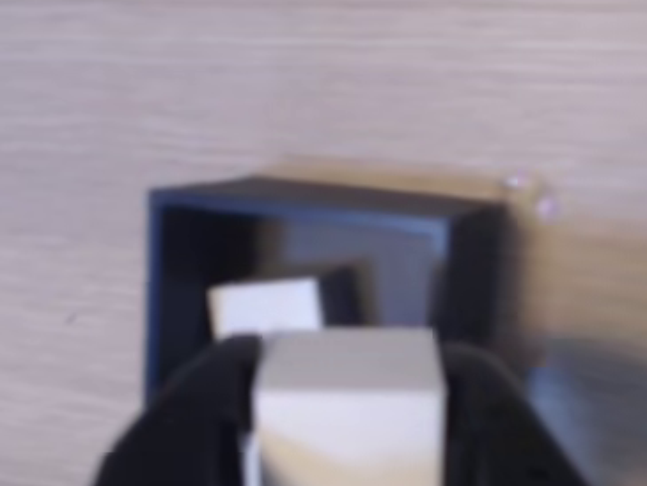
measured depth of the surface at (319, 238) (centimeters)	17.8
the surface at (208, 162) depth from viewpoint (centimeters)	18.6
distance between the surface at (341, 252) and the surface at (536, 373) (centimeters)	4.9
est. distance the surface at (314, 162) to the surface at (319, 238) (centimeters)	1.7
